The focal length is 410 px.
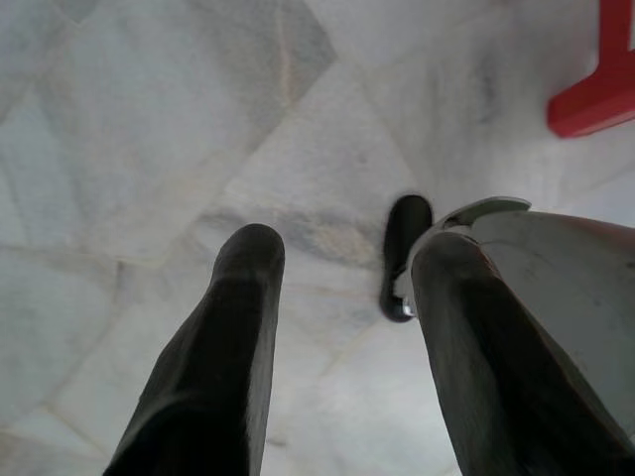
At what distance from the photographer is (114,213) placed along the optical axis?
2.085ft

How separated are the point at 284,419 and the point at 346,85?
53.8cm

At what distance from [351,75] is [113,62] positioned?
36.5 cm

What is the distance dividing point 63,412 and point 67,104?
50.5 cm

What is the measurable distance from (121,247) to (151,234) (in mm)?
54

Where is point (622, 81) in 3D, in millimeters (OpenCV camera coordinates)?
(356, -184, 464)

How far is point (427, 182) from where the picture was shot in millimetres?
611

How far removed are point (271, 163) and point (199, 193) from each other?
0.400ft

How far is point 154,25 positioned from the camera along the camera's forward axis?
0.603m

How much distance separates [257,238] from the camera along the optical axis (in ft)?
0.320

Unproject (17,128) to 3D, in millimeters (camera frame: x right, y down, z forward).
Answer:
(-471, -173, 627)

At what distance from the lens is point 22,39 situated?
24.12 inches

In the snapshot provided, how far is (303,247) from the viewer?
627 millimetres

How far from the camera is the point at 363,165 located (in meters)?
0.611

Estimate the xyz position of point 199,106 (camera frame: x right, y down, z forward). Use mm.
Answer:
(-181, -202, 612)

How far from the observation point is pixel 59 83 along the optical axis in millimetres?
618

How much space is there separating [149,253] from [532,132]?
622mm

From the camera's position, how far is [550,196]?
609 mm
